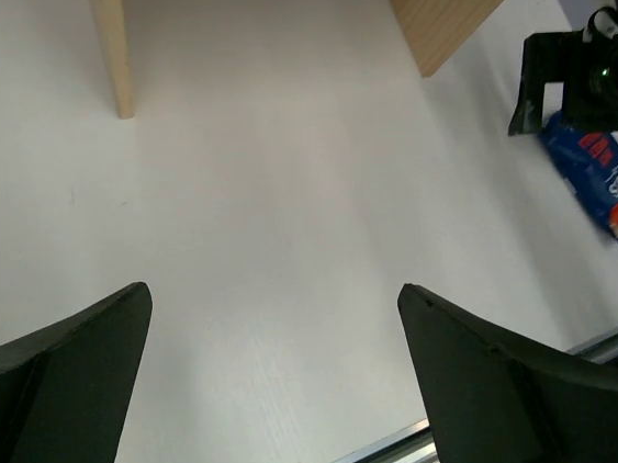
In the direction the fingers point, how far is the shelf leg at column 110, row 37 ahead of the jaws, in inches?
9.7 in

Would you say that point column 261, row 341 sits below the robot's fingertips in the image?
yes

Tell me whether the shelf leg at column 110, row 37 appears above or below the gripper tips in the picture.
above

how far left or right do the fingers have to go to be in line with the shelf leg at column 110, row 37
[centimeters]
left 13.4 cm

